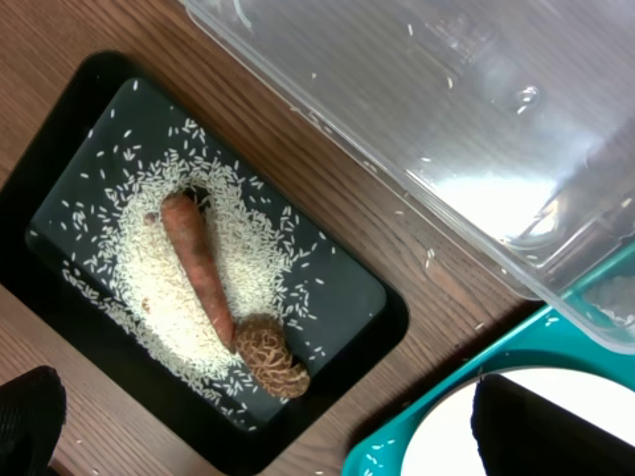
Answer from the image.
sensor-to-carrot stick at (181, 218) distance: 29.4 cm
the black tray at (25, 249) forward distance from tips along the gripper's axis: 23.2 cm
the black tray at (25, 249) lateral side relative to the gripper: left
the carrot stick at (181, 218) left/right of gripper: left
